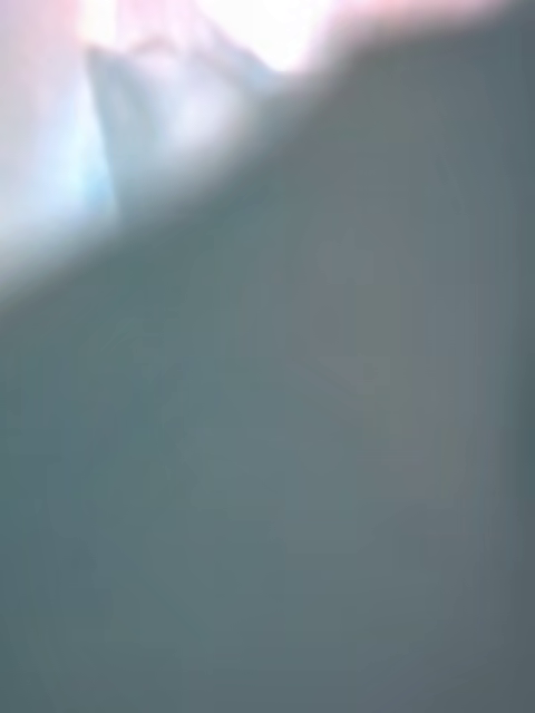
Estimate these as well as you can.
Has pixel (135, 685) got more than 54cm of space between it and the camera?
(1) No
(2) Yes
1
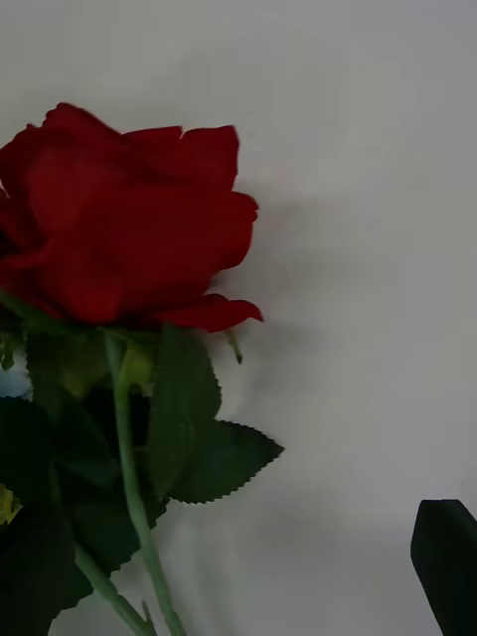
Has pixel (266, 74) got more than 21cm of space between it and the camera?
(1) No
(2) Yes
1
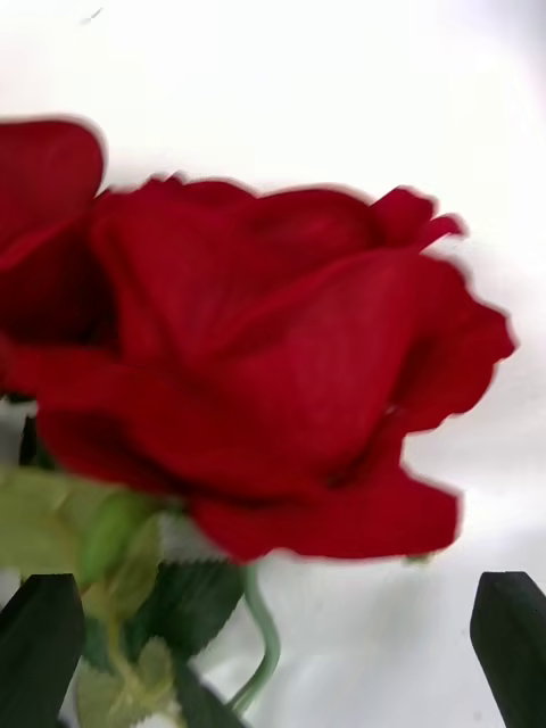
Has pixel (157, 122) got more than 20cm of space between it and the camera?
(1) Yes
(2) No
2
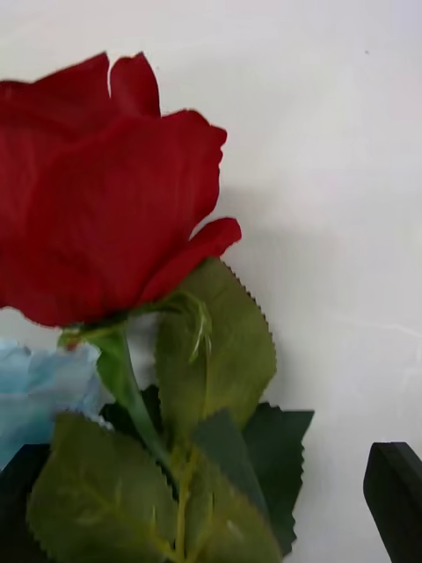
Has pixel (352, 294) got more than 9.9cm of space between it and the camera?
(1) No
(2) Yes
2
